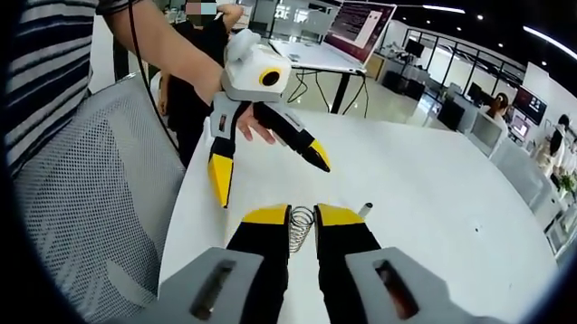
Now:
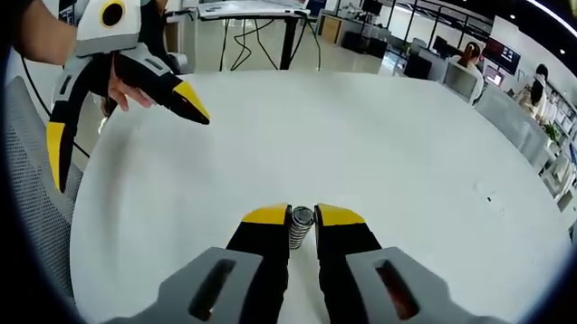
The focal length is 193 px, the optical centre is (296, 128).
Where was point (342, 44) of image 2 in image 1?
[383, 83]
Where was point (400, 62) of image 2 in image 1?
[435, 106]
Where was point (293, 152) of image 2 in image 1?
[350, 181]
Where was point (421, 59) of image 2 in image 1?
[455, 105]
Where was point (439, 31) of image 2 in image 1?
[476, 76]
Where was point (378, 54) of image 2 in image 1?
[415, 96]
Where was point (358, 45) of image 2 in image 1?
[397, 85]
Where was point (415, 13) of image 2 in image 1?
[454, 56]
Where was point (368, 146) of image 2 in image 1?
[395, 183]
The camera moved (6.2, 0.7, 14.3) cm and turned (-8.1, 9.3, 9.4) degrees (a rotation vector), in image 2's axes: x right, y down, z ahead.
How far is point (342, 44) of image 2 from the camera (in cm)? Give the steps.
Match in image 1: (383, 83)
Lens distortion: too large to triangulate
Depth ~ 454.5 cm
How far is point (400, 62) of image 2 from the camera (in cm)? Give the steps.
Match in image 1: (435, 106)
Lens distortion: too large to triangulate
Depth ~ 428.2 cm
